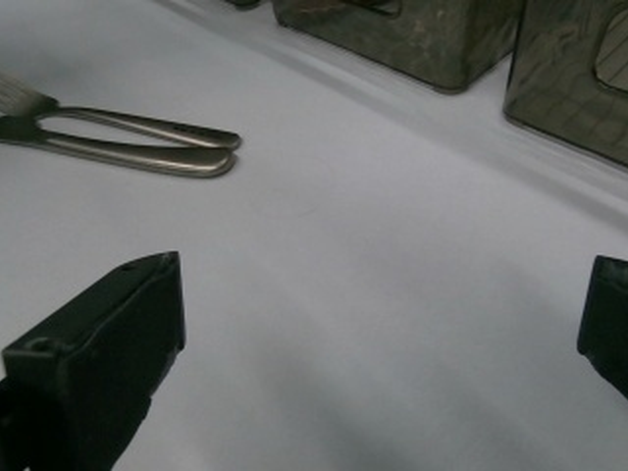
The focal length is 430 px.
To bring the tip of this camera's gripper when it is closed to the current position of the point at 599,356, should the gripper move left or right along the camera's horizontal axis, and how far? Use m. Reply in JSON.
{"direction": "right", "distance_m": 0.039}

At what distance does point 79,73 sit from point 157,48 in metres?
0.054

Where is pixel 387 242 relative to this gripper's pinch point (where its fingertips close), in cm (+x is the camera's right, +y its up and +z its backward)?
(1.3, 0.4, -4.7)

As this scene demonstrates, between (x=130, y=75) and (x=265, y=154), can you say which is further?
(x=130, y=75)

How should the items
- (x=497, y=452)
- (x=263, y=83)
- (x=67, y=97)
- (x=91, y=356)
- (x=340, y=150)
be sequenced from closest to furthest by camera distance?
(x=91, y=356) → (x=497, y=452) → (x=340, y=150) → (x=263, y=83) → (x=67, y=97)

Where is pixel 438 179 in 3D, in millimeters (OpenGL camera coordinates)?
(52, 23, -174)

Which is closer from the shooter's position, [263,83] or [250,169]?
[250,169]

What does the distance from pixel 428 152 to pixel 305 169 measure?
0.181 feet

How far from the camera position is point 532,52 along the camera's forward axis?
6.50 inches

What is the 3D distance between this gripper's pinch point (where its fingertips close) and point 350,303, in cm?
3.9

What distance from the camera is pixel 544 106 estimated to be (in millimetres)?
174

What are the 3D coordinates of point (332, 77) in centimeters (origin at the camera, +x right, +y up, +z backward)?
(1.1, 8.7, -23.4)

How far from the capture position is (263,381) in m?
0.135

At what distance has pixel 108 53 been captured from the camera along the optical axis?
0.302 m

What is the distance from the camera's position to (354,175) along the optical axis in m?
0.184

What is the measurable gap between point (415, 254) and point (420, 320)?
0.088ft

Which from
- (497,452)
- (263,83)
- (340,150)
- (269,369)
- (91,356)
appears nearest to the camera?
(91,356)

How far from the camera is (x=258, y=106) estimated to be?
230mm

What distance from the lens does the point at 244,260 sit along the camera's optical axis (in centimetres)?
16.7

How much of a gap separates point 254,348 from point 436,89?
155 mm

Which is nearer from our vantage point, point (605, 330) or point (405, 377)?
point (605, 330)

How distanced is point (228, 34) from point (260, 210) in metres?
0.169

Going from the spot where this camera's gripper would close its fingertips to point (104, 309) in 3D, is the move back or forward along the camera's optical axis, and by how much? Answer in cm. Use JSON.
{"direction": "back", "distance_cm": 4.4}

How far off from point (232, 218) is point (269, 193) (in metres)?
0.020

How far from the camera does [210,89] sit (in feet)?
0.818

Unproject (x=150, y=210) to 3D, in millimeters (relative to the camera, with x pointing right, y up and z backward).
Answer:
(-73, 11, -195)

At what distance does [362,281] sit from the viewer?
0.151 metres
